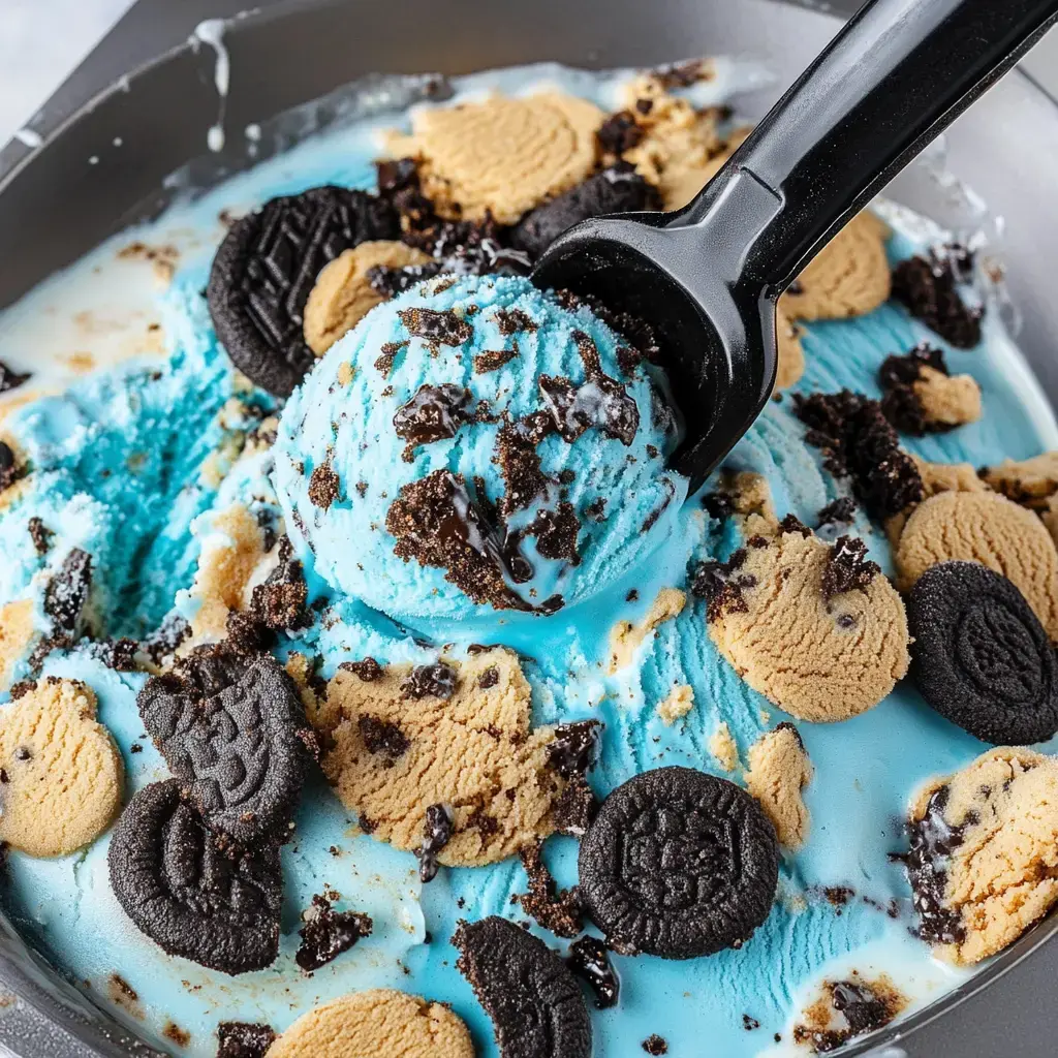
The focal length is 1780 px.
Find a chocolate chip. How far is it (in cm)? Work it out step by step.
Position in the image: (433, 840)
Endpoints: (424, 883), (441, 804)
Size in pixels = sqrt((441 - 424)^2 + (883 - 804)^2) = 81 px
Actual size ≈ 1.2 cm
Depth = focal length * actual size / size in pixels = 1780 * 1.2 / 81 = 26.4 cm
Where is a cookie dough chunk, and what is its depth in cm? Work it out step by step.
Position in the image: (443, 755)
Endpoints: (327, 705), (554, 802)
Size in pixels = sqrt((554 - 327)^2 + (802 - 705)^2) = 247 px
Actual size ≈ 3.8 cm
Depth = focal length * actual size / size in pixels = 1780 * 3.8 / 247 = 27.4 cm
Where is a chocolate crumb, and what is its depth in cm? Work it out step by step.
Position in the image: (549, 896)
Endpoints: (523, 848), (572, 936)
Size in pixels = sqrt((572 - 523)^2 + (936 - 848)^2) = 101 px
Actual size ≈ 1.5 cm
Depth = focal length * actual size / size in pixels = 1780 * 1.5 / 101 = 26.4 cm
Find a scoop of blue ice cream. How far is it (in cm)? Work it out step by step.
Position in the image: (478, 454)
Endpoints: (275, 470), (675, 438)
Size in pixels = sqrt((675 - 275)^2 + (470 - 438)^2) = 401 px
Actual size ≈ 6.2 cm
Depth = focal length * actual size / size in pixels = 1780 * 6.2 / 401 = 27.5 cm
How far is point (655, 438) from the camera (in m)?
0.280
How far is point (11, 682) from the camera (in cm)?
29.2
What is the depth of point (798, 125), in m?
0.258
